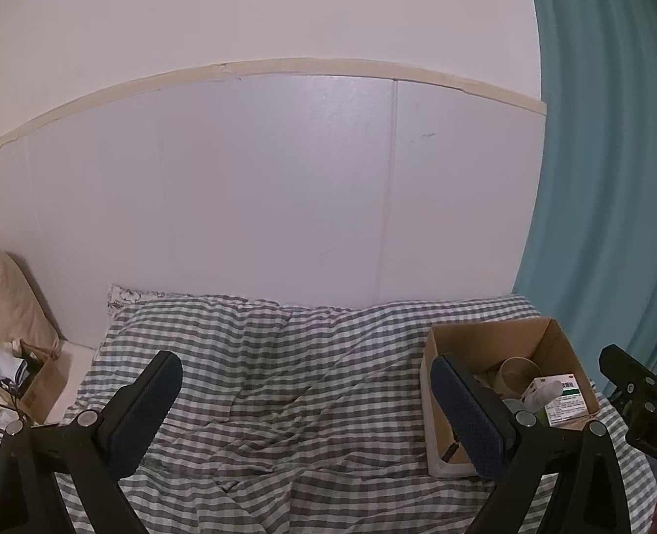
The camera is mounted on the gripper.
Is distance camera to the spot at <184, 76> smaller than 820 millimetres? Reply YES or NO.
YES

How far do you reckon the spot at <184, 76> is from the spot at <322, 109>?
The spot at <184, 76> and the spot at <322, 109> are 235 millimetres apart.

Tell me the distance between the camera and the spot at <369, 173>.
From where the picture was taken, the spot at <369, 173> is about 473 millimetres away.

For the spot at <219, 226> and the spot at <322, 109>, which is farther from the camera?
Of the spot at <219, 226> and the spot at <322, 109>, the camera is farther from the spot at <219, 226>.

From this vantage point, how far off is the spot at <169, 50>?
From the viewpoint of this photo, the spot at <169, 50> is 352 millimetres away.

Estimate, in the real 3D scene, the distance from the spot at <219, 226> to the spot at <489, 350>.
The spot at <219, 226> and the spot at <489, 350> are 487 millimetres apart.

